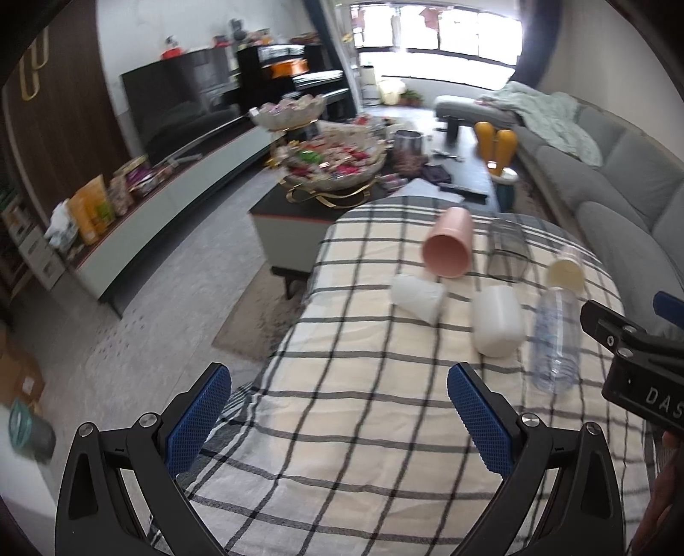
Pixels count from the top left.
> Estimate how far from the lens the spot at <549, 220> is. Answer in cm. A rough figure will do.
The spot at <549, 220> sits about 120 cm away.
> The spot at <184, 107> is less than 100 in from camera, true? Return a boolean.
true
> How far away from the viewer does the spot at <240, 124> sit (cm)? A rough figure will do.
Looks like 179 cm.
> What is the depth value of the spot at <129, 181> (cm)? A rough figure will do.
105 cm.
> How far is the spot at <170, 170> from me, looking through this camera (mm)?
Approximately 1164 mm.
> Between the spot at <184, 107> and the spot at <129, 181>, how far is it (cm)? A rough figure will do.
Approximately 73 cm.
